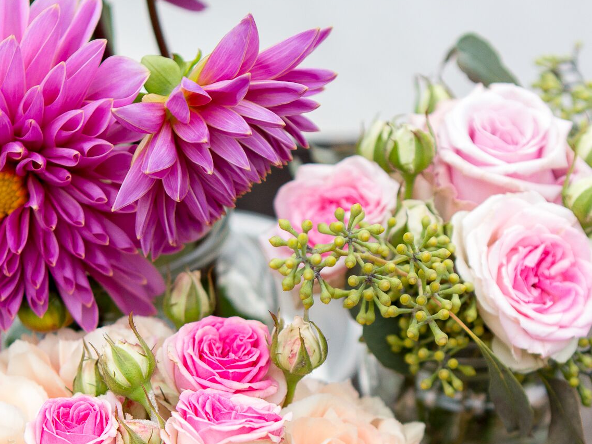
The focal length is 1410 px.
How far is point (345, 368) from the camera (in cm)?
60.6
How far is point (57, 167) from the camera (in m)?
0.427
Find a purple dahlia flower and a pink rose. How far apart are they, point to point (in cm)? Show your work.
Purple dahlia flower: at (217, 132), depth ≈ 41.5 cm
Pink rose: at (497, 147), depth ≈ 46.1 cm
Offset across the image ≈ 9.1 cm
Depth offset = 46.1 − 41.5 = 4.6 cm
Straight-line distance = √(offset across the image² + depth offset²) = √(9.1² + 4.6²) = 10.2 cm
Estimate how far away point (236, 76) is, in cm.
41.1
